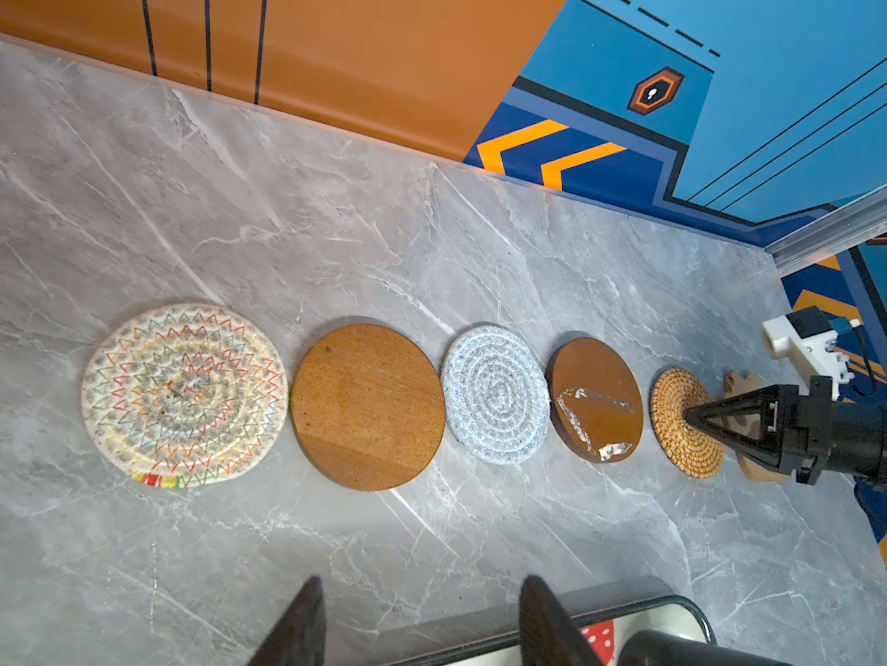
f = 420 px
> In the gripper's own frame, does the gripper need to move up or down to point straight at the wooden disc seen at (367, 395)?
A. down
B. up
A
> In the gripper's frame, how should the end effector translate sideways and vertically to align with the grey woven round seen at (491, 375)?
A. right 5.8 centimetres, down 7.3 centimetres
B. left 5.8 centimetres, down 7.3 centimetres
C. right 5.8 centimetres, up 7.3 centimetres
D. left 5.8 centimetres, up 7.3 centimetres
A
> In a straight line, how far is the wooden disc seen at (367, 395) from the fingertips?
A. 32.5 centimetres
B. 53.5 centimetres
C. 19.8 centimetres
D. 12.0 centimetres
C
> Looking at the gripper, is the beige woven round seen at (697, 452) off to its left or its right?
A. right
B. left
A
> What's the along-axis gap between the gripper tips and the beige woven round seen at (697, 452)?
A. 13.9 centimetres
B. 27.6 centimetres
B
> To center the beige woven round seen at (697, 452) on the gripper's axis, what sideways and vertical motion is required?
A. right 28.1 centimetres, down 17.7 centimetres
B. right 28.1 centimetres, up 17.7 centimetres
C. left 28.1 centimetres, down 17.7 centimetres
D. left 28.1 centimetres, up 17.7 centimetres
A
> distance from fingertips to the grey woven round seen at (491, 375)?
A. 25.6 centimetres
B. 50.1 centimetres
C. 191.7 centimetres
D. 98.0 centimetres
A
